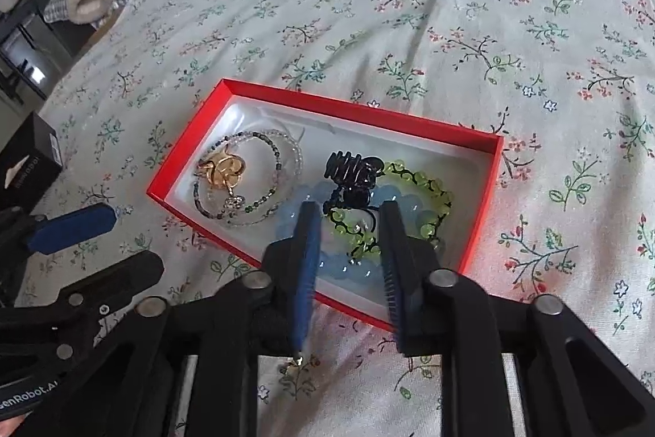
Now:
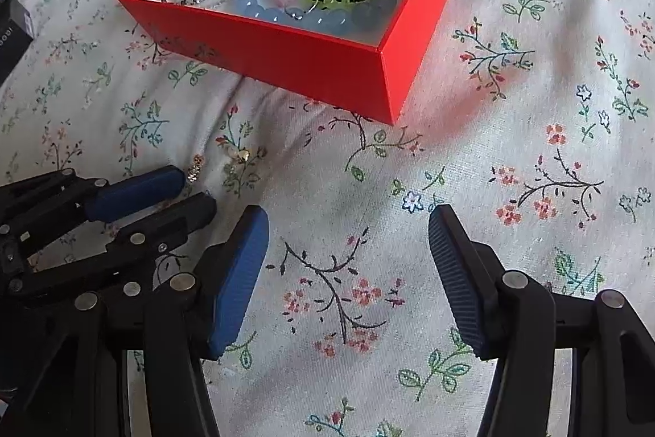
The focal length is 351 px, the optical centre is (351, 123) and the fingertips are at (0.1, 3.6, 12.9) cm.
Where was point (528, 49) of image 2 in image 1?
[571, 245]
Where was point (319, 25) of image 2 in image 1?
[368, 280]
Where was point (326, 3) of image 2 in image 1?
[373, 251]
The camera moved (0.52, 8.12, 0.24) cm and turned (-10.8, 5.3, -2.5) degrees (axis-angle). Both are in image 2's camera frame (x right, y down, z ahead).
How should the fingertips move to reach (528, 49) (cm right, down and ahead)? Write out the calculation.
Same point in image 1: (571, 245)
Lens distortion: too large to triangulate
Estimated depth ≈ 17.4 cm
Right of the camera ≈ 9.8 cm
Down from the camera ≈ -4.1 cm
From the fingertips = (right, down, depth) − fingertips = (9.8, -4.1, 17.4) − (0.1, 3.6, 12.9) = (9.7, -7.7, 4.5) cm
Is that point where the fingertips would close? no
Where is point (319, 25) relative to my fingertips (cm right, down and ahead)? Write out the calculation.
Same point in image 1: (368, 280)
Lens distortion: small
With the camera's turn undone = (368, 280) rotated by (10.8, -5.3, 2.5) degrees = (330, 206)
Shift in y = 206 − 25 = 181 px
Pixels from centre = 206 − 123 = 83 px
Depth = (focal length × move down − pixels from centre × move ahead) / shift = (351 × 8.12 − 83 × 0.24) / 181 = (2850.12 − 19.92) / 181 = 2830.2 / 181 = 15.6 cm
Right of the camera ≈ -1.5 cm
Down from the camera ≈ -4.5 cm
From the fingertips = (right, down, depth) − fingertips = (-1.5, -4.5, 15.6) − (0.1, 3.6, 12.9) = (-1.6, -8.1, 2.7) cm
Is that point where the fingertips would close? no
